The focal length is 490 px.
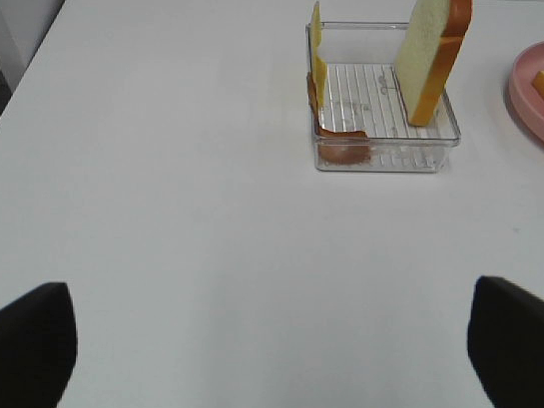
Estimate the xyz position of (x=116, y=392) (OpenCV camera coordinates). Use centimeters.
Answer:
(-10.7, 12.9, 34.6)

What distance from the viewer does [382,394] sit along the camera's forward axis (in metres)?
0.351

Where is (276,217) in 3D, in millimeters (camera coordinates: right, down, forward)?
(4, 13, 444)

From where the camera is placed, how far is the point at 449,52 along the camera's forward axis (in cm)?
45.1

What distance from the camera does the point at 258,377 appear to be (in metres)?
0.355

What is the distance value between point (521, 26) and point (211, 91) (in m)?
0.424

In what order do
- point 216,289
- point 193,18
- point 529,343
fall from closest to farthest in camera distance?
point 529,343 → point 216,289 → point 193,18

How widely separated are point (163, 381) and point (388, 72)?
16.55 inches

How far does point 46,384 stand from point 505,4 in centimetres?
75.3

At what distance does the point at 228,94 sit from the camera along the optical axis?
1.798ft

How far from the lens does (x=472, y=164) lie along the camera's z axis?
0.492 m

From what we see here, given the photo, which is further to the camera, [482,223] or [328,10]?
[328,10]

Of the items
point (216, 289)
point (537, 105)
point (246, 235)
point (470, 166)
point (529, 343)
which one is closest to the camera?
point (529, 343)

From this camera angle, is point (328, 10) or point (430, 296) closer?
point (430, 296)

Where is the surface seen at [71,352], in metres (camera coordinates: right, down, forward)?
(-0.048, 0.035, 0.120)

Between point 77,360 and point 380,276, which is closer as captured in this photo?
point 77,360

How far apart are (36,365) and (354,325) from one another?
305 millimetres

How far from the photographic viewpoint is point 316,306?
39.0 centimetres

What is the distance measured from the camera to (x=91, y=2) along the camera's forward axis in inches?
25.92

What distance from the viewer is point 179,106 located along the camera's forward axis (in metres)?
0.534

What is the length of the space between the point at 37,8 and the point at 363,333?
0.545 meters

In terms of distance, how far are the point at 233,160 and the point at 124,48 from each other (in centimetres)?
23.1

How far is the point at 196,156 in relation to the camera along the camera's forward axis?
48.8 centimetres
